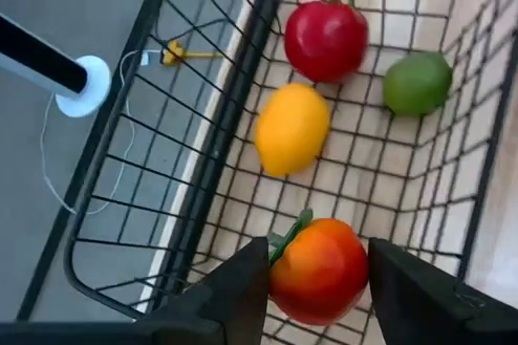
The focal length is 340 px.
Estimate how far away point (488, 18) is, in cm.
28.9
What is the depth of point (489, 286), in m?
0.253
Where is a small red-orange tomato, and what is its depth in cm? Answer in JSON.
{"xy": [319, 268], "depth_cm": 10.1}
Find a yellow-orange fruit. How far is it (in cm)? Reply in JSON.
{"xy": [290, 128], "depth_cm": 25.9}
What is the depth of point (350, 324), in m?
0.274
